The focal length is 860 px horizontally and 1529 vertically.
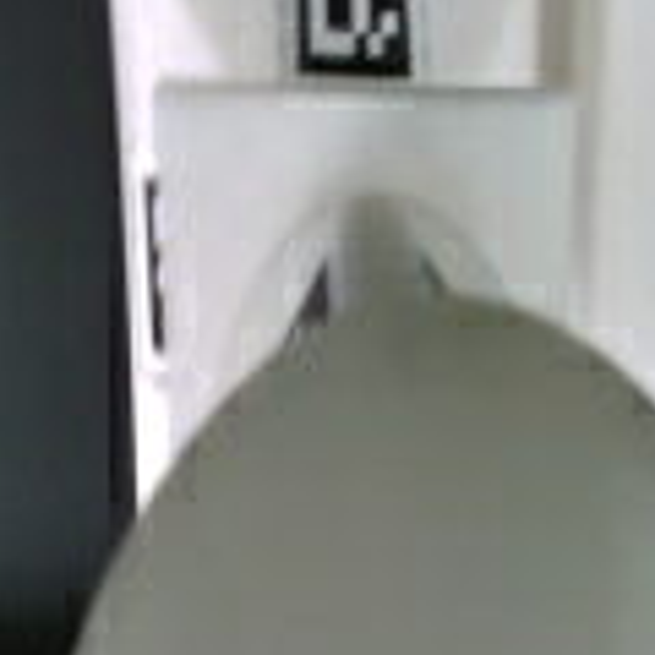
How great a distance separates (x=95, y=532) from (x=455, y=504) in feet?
0.456

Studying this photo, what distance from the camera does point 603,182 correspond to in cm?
14.6

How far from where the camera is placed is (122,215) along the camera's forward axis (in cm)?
17.8

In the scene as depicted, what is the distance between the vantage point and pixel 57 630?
19.2cm

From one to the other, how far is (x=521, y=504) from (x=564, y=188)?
58 mm

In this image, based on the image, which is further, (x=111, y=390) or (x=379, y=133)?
(x=111, y=390)

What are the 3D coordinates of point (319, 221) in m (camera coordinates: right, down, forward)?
(-0.001, -0.008, 0.114)

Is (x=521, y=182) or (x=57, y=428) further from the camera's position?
(x=57, y=428)

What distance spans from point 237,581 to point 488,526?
1.9cm

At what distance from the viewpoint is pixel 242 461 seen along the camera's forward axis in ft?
0.217

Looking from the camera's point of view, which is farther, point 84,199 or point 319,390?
point 84,199

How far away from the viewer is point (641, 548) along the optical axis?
0.062m

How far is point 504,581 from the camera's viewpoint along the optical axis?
62mm

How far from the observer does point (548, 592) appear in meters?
0.061

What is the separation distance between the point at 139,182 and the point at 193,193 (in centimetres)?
5.1

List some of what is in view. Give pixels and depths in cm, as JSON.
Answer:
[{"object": "bulb", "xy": [417, 635], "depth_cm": 6.2}, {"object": "base plate", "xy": [352, 90], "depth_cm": 11.4}]

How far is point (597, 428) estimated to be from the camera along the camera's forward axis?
65 millimetres

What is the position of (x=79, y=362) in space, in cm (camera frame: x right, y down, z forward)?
(-5.0, 0.4, 18.2)
